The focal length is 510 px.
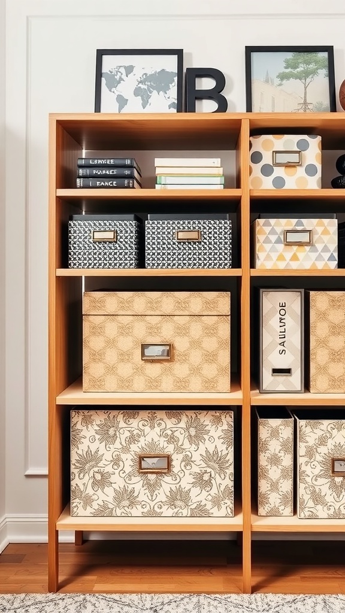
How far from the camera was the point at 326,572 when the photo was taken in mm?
1849

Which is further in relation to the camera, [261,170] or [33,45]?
[33,45]

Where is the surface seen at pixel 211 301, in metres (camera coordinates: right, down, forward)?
(0.13, -0.02, 1.71)

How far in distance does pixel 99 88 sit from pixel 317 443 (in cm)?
158

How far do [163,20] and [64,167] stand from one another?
804mm

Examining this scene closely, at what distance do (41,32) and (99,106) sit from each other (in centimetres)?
42

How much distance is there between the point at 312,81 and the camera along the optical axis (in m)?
2.04

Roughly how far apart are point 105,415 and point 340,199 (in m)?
1.09

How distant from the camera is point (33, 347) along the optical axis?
212 centimetres

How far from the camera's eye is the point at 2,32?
2066mm

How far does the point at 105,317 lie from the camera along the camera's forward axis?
1.72m

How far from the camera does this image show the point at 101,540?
210 cm

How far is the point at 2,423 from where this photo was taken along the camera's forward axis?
6.84ft

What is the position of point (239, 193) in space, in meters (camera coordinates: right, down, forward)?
(0.22, -0.37, 1.67)

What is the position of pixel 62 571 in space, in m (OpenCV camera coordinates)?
(-0.40, 0.96, 1.85)

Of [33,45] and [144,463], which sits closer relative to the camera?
[144,463]

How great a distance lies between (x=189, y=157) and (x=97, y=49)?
22.3 inches

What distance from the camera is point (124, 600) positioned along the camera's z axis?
1.66 metres

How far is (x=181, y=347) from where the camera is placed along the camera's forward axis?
1713mm

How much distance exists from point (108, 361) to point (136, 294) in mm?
247

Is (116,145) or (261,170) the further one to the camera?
(116,145)
